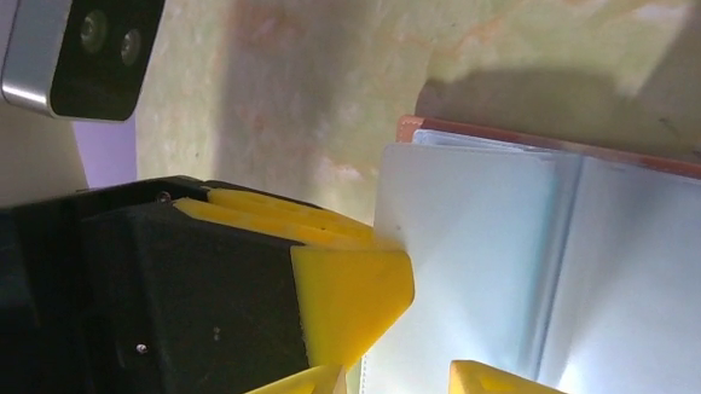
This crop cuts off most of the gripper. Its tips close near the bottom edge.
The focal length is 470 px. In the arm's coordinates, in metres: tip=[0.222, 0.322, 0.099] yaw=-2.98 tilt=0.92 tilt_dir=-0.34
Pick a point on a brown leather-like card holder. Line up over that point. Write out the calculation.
Brown leather-like card holder: pixel (652, 310)
Going straight down, the gripper lands at: (585, 310)
Offset right in the picture ≈ 0.019 m
Offset up in the picture ≈ 0.003 m
Picture right, in the arm's axes = (cos(yaw), sin(yaw)) = (cos(-2.98), sin(-2.98)) = (-0.987, -0.161)
Picture up, in the arm's axes = (-sin(yaw), cos(yaw)) = (0.161, -0.987)
Move = offset right · picture right + offset up · picture up = 0.019 · (-0.987, -0.161) + 0.003 · (0.161, -0.987) = (-0.018, -0.006) m
Target = tip + move = (0.222, 0.322) + (-0.018, -0.006) = (0.204, 0.316) m
Distance to move = √((-0.018)² + (-0.006)²) = 0.019 m
Lined up to begin with (within 0.02 m)? 0.019 < 0.02, so yes
